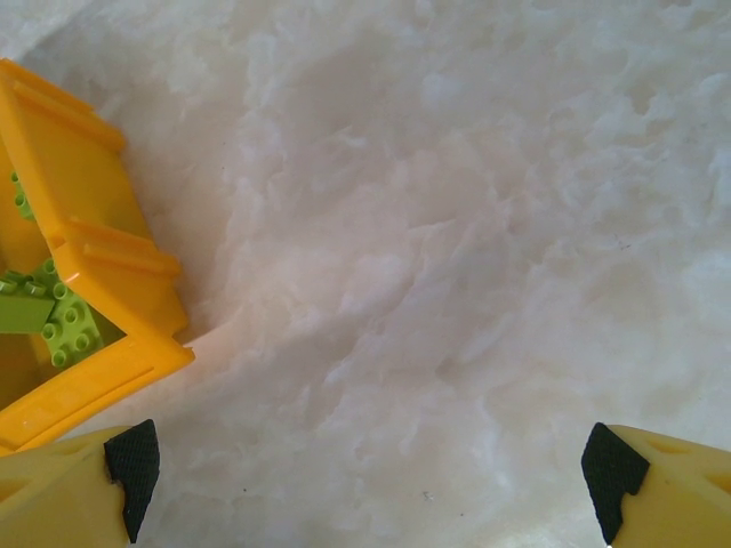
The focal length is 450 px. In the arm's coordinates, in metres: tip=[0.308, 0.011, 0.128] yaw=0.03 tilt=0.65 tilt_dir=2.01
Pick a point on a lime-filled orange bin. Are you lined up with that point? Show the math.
Lime-filled orange bin: at (109, 257)
Where the gripper would land if lowered straight down: (440, 389)
Gap right in the image: about -0.129 m
Gap up in the image: about 0.057 m
Image right, in the arm's axes = (cos(yaw), sin(yaw)) = (cos(0.03), sin(0.03)) = (1.000, 0.030)
Image up, in the arm's axes = (-sin(yaw), cos(yaw)) = (-0.030, 1.000)
Move = gap right * image right + gap up * image up = -0.129 * (1.000, 0.030) + 0.057 * (-0.030, 1.000) = (-0.131, 0.053) m
New position = tip + move = (0.308, 0.011) + (-0.131, 0.053) = (0.177, 0.064) m
Distance to move = sqrt((-0.131)^2 + 0.053^2) = 0.141 m
Lined up (within 0.02 m)? 0.141 >= 0.02, so no
